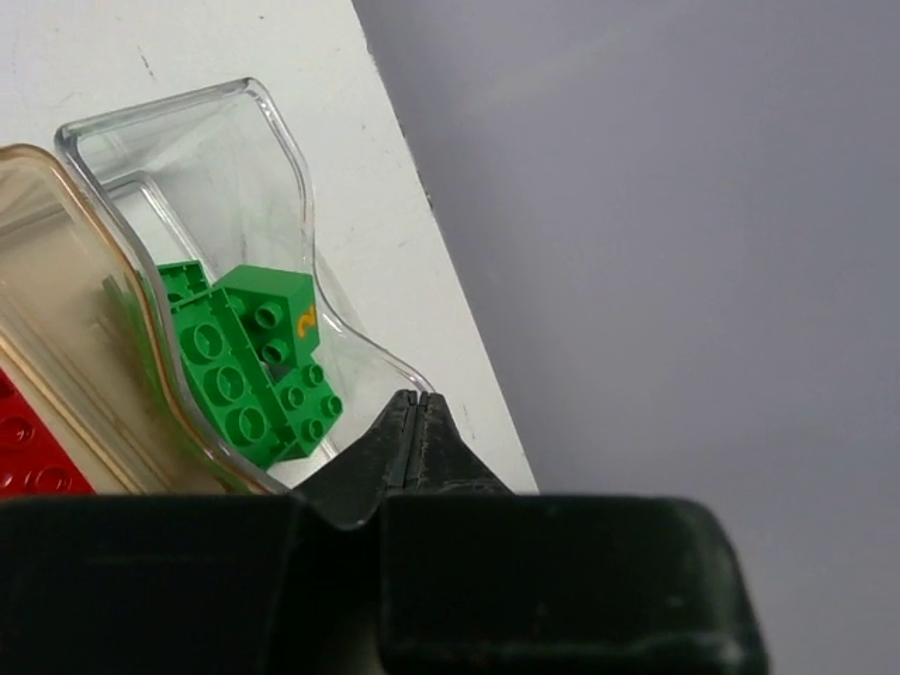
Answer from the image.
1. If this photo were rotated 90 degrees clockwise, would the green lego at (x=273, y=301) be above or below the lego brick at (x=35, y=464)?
below
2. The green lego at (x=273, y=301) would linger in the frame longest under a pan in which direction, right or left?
left
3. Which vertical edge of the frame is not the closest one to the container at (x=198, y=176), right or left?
right
